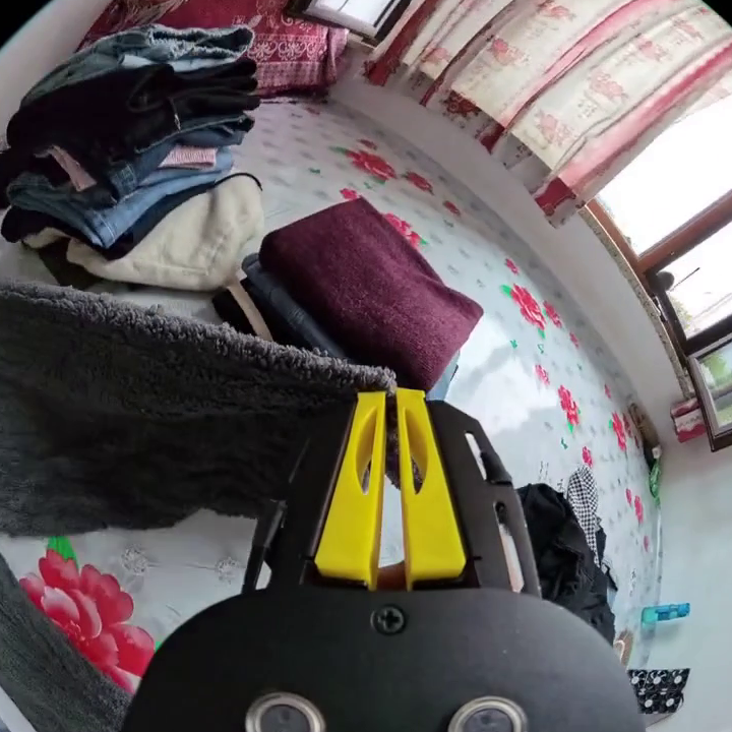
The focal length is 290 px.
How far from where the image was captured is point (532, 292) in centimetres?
100.0

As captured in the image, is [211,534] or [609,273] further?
[609,273]

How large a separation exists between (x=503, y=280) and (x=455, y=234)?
0.228m

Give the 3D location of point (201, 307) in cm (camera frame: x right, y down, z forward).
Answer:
(-25.5, -9.5, 40.3)

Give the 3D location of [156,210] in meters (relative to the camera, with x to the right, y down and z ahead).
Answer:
(-0.310, -0.236, 0.327)

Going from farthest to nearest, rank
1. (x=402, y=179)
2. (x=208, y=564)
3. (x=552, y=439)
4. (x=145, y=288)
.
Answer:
(x=402, y=179)
(x=552, y=439)
(x=145, y=288)
(x=208, y=564)

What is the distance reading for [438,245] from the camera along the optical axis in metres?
0.798

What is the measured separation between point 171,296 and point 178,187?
0.548 ft

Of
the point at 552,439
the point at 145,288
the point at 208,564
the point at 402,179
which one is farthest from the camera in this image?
the point at 402,179

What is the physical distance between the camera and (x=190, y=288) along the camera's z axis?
1.293 ft

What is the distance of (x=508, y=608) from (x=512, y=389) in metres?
0.706

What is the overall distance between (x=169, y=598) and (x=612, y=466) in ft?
4.351

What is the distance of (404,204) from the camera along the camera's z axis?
2.712 feet

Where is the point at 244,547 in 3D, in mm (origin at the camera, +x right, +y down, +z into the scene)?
(-147, 210, 278)

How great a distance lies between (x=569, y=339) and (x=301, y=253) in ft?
3.704

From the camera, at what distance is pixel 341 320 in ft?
1.202

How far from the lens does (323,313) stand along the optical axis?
1.216 ft

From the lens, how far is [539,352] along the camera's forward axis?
81.8 cm

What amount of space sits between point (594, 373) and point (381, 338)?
1.189 meters

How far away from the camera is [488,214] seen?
1.118 m

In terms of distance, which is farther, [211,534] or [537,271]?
[537,271]

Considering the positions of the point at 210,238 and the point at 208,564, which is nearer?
the point at 208,564

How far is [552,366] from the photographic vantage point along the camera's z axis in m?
0.826
